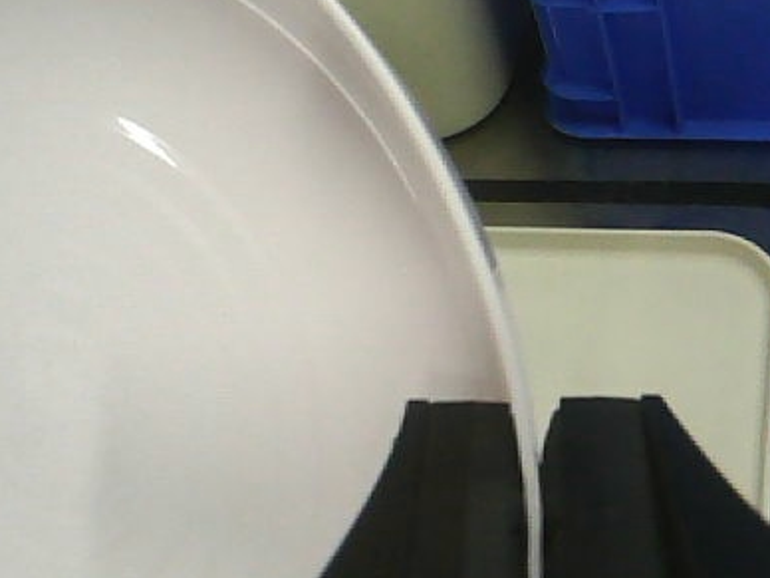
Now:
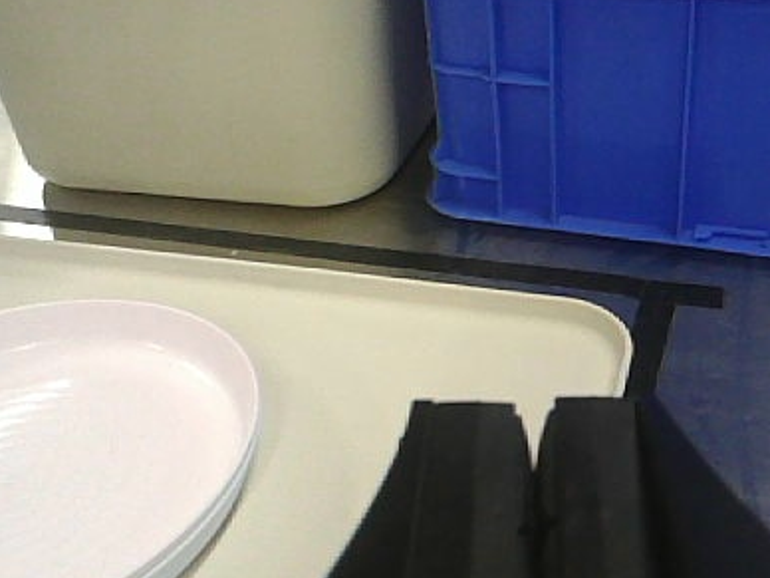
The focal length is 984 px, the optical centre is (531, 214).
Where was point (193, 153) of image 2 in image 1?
hidden
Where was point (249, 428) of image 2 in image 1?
hidden
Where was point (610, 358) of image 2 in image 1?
[759, 289]
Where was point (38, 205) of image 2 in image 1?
hidden
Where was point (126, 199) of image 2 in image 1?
hidden
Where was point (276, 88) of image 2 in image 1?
[382, 46]
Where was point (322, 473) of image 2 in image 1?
hidden
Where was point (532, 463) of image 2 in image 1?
on the gripper
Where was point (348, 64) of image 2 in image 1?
[447, 10]
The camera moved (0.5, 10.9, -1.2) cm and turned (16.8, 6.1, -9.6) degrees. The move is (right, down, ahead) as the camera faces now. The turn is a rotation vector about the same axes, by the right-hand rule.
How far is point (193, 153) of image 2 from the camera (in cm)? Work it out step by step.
Match in image 1: hidden, so can't triangulate
Depth ≈ 53.4 cm
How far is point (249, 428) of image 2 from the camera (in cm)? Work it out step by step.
Match in image 1: hidden, so can't triangulate
Depth ≈ 36.6 cm
